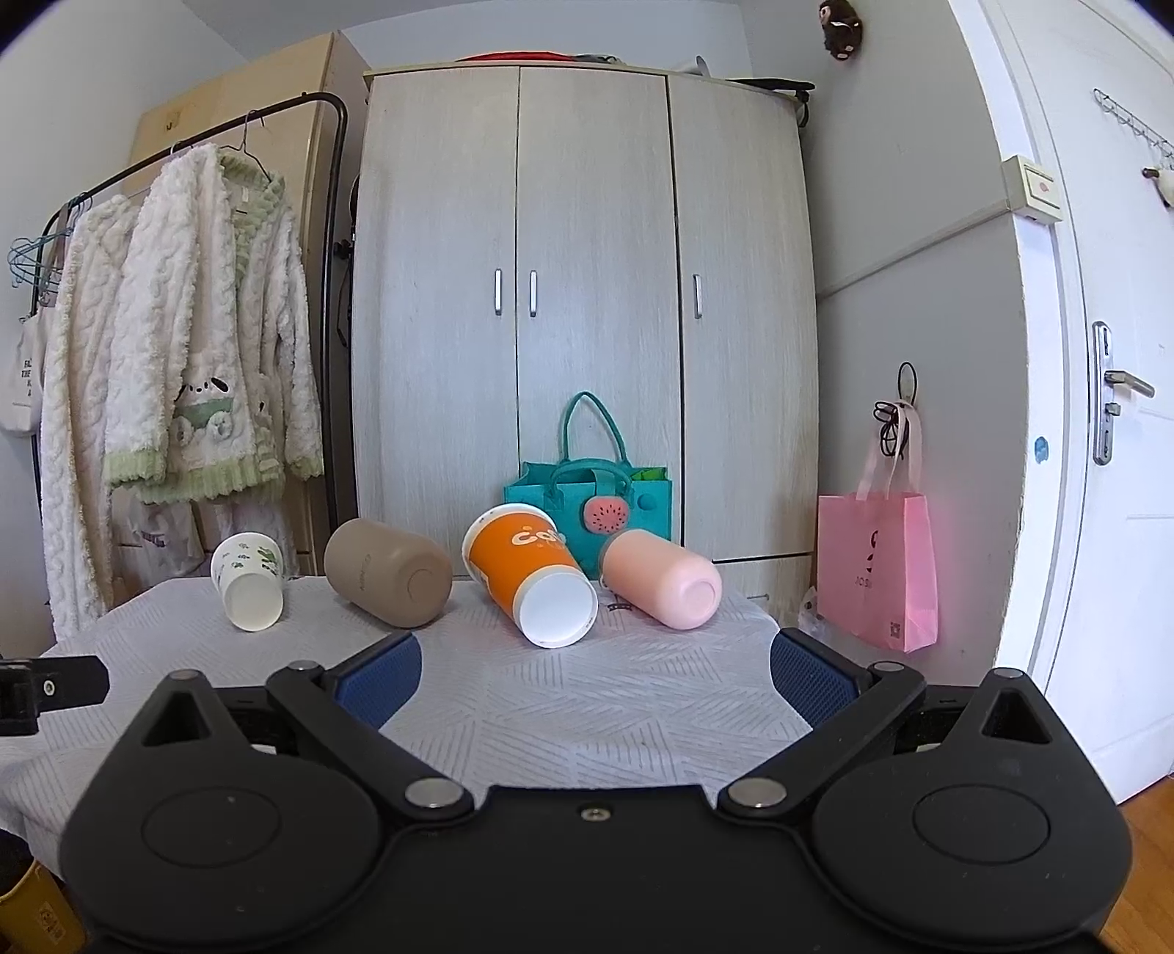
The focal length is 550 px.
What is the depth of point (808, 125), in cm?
107.4
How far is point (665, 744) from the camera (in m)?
0.260
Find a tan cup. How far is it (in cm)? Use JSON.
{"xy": [397, 574], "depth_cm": 38.1}
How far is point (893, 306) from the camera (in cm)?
89.8
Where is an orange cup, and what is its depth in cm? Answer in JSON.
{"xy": [515, 551], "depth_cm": 40.5}
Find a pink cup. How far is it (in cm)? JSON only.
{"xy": [674, 584], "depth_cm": 39.4}
